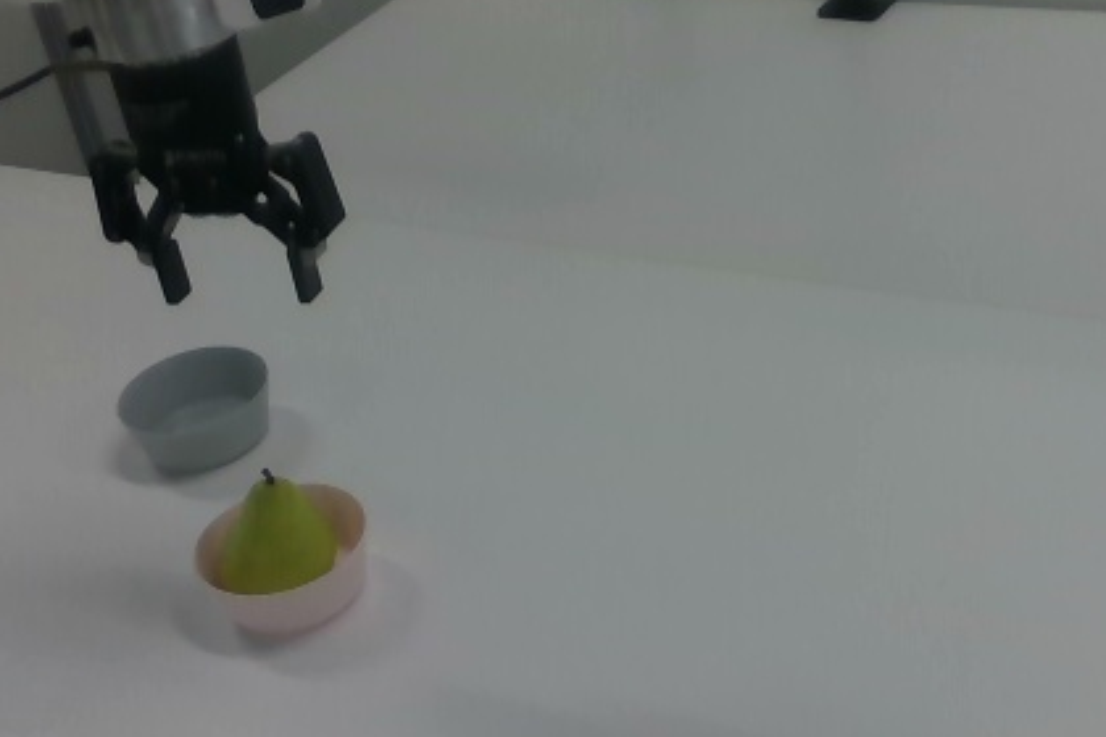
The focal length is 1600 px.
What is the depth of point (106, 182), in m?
0.97
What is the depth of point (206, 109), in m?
0.91
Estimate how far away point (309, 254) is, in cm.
97.0
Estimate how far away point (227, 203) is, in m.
0.96
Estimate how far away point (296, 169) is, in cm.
93.5
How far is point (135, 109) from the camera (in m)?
0.91
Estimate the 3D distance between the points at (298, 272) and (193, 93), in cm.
12.7
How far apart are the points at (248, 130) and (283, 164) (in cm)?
3.0
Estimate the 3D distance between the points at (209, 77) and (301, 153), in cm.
6.8
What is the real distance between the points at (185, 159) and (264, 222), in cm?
6.0
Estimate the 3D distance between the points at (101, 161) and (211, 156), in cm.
7.5
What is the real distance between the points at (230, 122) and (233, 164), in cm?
2.9
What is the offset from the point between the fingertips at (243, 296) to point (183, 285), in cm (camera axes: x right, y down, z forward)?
-4.1, -0.7, 1.1
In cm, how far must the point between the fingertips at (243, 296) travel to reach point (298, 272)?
5.5
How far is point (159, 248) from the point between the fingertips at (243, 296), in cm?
5.9
